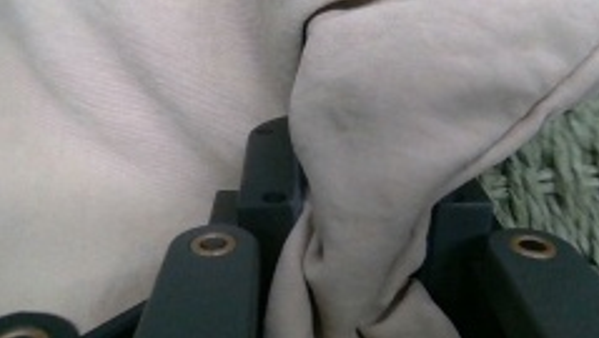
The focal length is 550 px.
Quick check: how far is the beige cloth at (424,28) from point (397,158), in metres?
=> 0.018 metres
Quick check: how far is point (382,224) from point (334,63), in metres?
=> 0.024 metres
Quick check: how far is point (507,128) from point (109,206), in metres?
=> 0.085 metres
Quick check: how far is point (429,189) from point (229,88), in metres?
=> 0.061 metres
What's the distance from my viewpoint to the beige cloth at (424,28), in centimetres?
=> 7.6 centimetres
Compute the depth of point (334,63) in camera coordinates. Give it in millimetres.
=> 79 millimetres
